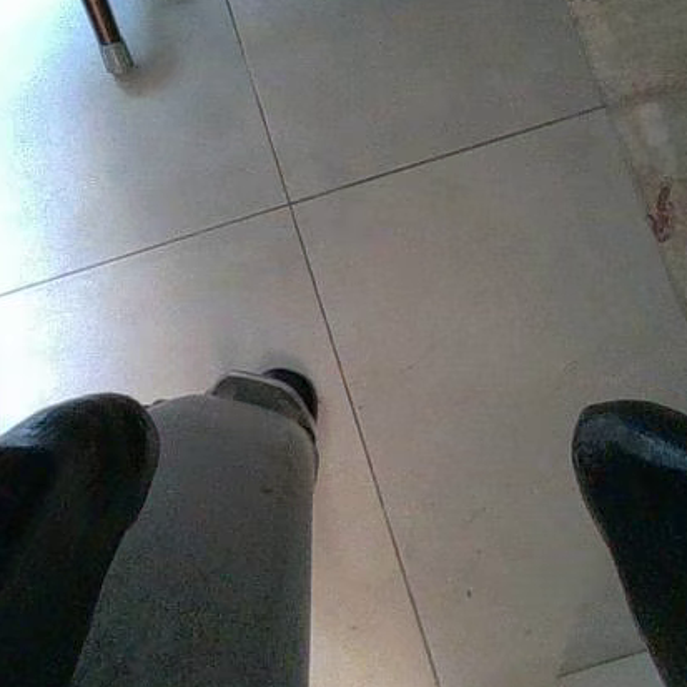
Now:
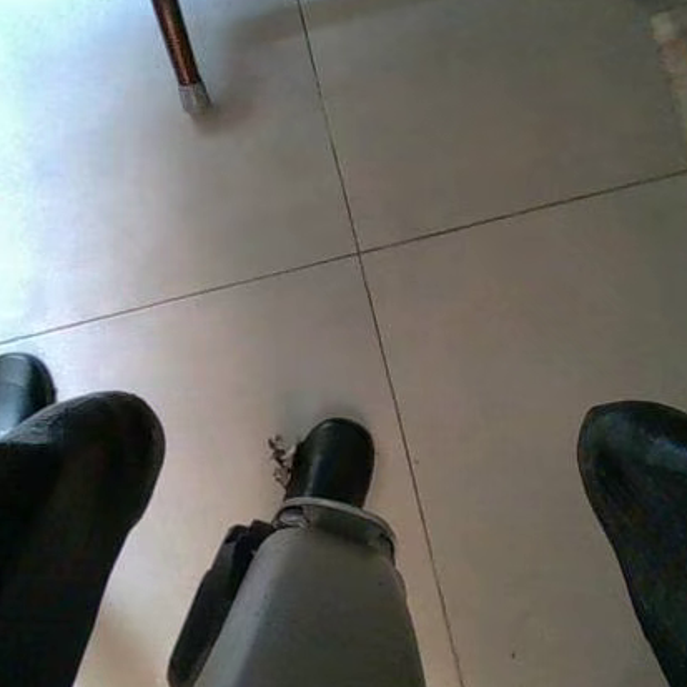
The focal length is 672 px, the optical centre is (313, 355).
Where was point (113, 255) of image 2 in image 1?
[44, 220]
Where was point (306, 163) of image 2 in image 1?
[232, 119]
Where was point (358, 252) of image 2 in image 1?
[289, 202]
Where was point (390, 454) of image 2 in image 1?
[333, 402]
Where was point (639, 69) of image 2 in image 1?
[548, 12]
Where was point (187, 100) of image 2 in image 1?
[109, 61]
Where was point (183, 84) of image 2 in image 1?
[104, 43]
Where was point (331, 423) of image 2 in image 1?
[273, 374]
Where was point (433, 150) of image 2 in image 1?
[355, 99]
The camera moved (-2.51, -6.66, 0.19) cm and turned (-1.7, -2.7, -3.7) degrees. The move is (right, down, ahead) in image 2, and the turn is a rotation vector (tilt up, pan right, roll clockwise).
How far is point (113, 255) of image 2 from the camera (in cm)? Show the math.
Same point in image 1: (44, 220)
Lens distortion: small
Corrected for the turn = (44, 220) rotated by (1.7, 2.7, 3.7) degrees = (88, 186)
Parallax in y = 186 - 255 = -69 px
Pixels from centre = 186 - 355 = -169 px
Depth = (focal length * move down - pixels from centre * move ahead) / parallax = (672 * (-6.66) - (-169) * 0.19) / (-69) = (-4475.52 - (-32.11)) / (-69) = -4443.41 / (-69) = 64.4 cm
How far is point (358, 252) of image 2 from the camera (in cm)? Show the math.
Same point in image 1: (289, 202)
Lens distortion: small
Corrected for the turn = (289, 202) rotated by (1.7, 2.7, 3.7) degrees = (331, 181)
Parallax in y = 181 - 252 = -71 px
Pixels from centre = 181 - 355 = -174 px
Depth = (focal length * move down - pixels from centre * move ahead) / parallax = (672 * (-6.66) - (-174) * 0.19) / (-71) = (-4475.52 - (-33.06)) / (-71) = -4442.46 / (-71) = 62.6 cm
